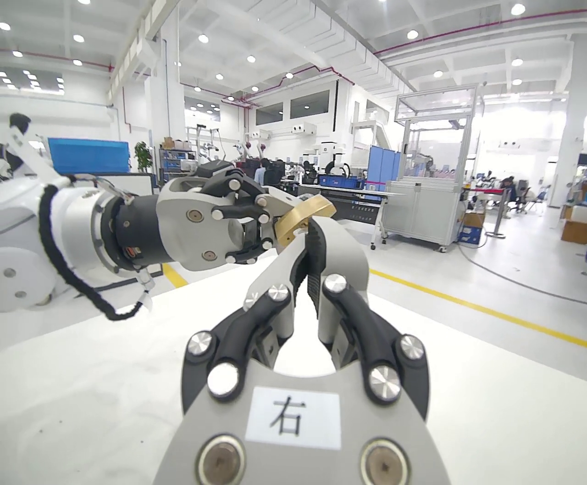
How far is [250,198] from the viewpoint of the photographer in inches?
7.91

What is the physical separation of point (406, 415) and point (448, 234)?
346.8 cm

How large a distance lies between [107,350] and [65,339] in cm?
9.8

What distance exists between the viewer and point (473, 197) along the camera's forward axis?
3.506 metres

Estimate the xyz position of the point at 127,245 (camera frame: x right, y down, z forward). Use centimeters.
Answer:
(-15.5, 1.7, 19.9)

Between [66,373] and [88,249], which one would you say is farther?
[66,373]

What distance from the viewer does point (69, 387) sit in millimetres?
269

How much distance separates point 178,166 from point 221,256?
5.472 meters

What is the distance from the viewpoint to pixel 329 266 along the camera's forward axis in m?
0.113

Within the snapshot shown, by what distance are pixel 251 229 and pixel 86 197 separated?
155mm

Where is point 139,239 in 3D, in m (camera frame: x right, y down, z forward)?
(-0.143, 0.011, 0.198)

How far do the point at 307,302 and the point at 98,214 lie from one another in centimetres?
43.2

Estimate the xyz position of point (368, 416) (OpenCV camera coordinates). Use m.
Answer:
(0.022, 0.056, 0.060)

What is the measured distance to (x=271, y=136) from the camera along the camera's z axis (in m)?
7.340

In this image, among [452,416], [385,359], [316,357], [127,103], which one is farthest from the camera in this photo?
[127,103]

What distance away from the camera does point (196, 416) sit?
0.060 metres

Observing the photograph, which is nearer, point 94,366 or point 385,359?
point 385,359

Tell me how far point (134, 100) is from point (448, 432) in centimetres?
829.7

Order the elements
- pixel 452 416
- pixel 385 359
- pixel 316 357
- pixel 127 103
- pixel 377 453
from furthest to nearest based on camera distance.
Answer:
pixel 127 103
pixel 316 357
pixel 452 416
pixel 385 359
pixel 377 453

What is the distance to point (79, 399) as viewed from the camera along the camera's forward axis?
10.06 inches

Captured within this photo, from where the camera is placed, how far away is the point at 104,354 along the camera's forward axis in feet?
1.088

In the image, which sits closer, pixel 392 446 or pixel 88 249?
pixel 392 446

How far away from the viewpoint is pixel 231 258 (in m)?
0.215
